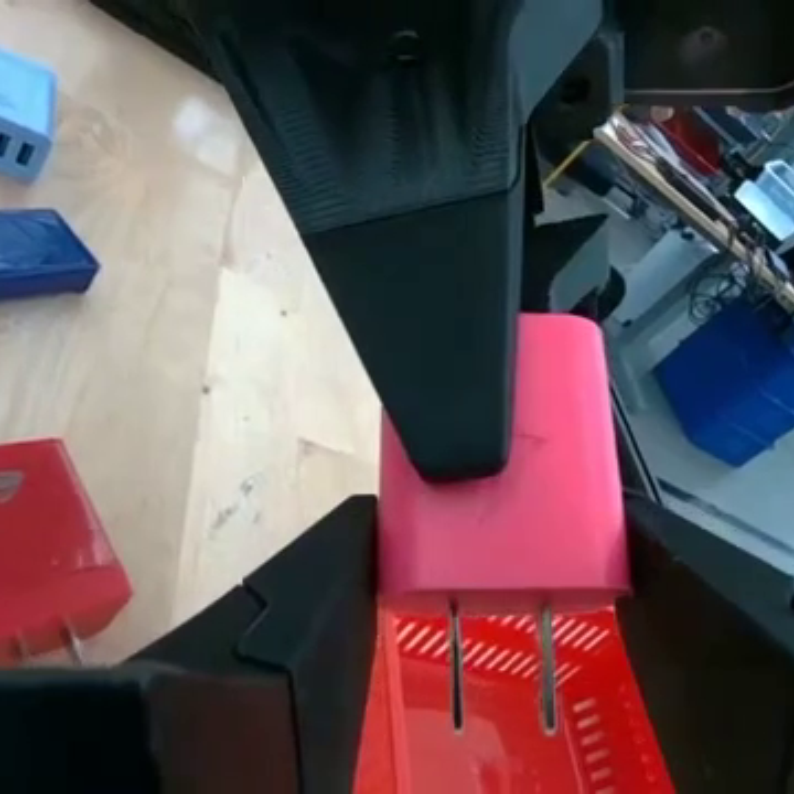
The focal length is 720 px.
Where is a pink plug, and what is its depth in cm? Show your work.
Position in the image: (499, 543)
Opposite edges: (380, 523), (623, 523)
Apparent size = 623 − 380 = 243 px
Actual size ≈ 3.0 cm
Distance = focal length × actual size ÷ apparent size = 720 × 3.0 ÷ 243 = 8.9 cm
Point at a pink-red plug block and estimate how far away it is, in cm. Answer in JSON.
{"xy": [9, 570], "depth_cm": 18.1}
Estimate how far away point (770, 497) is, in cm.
338.0
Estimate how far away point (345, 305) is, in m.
0.089
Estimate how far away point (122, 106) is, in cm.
40.8
